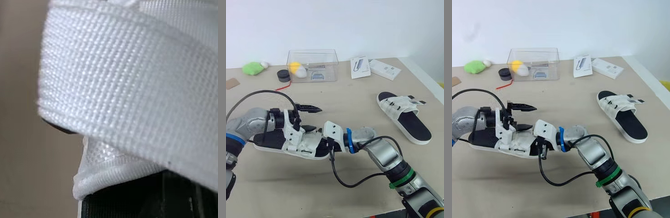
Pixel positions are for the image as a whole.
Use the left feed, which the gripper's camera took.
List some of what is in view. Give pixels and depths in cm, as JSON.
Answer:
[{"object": "white strap", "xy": [215, 144], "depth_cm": 5.5}]

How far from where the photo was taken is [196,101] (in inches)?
2.24

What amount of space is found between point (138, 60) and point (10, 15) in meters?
0.139

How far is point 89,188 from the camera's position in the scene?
0.088 m

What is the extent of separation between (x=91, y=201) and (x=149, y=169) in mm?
30

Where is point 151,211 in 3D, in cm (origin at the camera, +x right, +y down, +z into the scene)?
(0.9, 2.3, 6.6)

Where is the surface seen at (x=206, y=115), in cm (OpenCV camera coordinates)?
(1.8, 0.1, 5.6)

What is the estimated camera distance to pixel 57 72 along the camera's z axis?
6.4 cm

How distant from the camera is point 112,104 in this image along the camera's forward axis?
57mm

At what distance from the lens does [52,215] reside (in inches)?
4.47

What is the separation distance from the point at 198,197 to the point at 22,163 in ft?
0.273

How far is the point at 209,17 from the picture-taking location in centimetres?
7.4

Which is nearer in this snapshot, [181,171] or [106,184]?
[181,171]

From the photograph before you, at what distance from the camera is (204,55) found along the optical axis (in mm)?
60

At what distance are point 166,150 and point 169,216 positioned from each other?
0.046 ft

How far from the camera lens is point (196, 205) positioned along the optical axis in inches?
2.35

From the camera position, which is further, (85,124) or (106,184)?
(106,184)

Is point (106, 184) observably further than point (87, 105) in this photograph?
Yes
